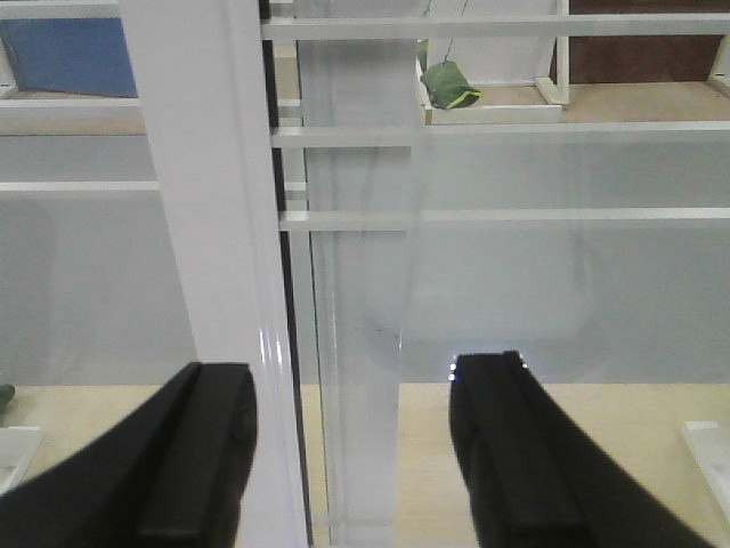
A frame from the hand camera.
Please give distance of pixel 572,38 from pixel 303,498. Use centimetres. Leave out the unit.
48.4
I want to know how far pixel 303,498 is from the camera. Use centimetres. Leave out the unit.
58.0
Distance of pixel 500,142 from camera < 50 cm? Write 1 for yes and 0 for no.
1
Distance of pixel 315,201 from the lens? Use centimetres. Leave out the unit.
37.8
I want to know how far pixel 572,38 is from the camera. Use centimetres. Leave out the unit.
33.8
